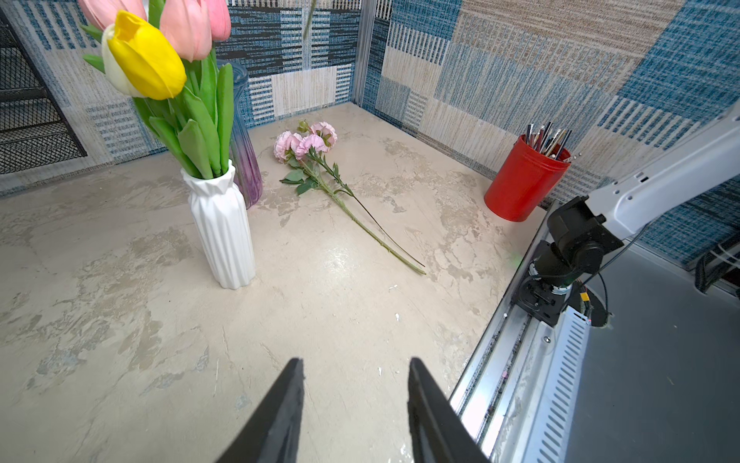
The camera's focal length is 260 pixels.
[request] How much more forward travel do the fingers need to be level with the white vase at column 222, row 236? Answer in a sentence.
[reply] The forward offset of the white vase at column 222, row 236 from the gripper's fingertips along the gripper's axis is 21.0 cm.
[request] Need to know: does aligning with the white vase at column 222, row 236 require a leftward move of the jaws?
[reply] yes
